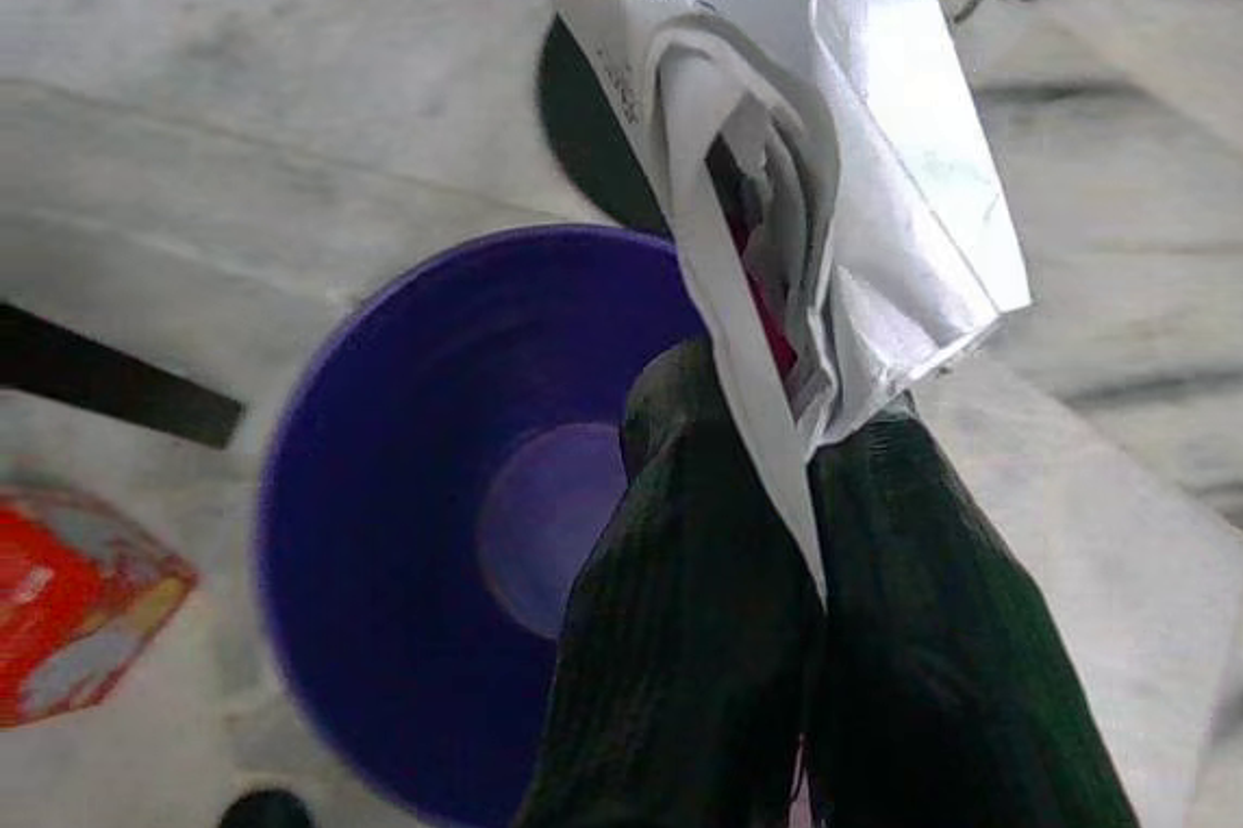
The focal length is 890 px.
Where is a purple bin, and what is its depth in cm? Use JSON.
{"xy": [470, 492], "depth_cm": 60.7}
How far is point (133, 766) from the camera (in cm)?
59.8
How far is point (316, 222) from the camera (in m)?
0.699
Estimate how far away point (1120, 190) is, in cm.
79.3
